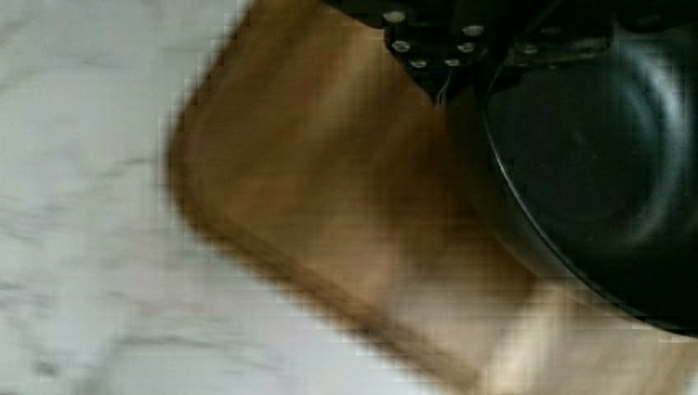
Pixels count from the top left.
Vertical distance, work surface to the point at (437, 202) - 0.015 metres
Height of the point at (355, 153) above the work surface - 0.016 metres
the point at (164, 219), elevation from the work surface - 0.000 metres
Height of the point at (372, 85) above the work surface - 0.017 metres
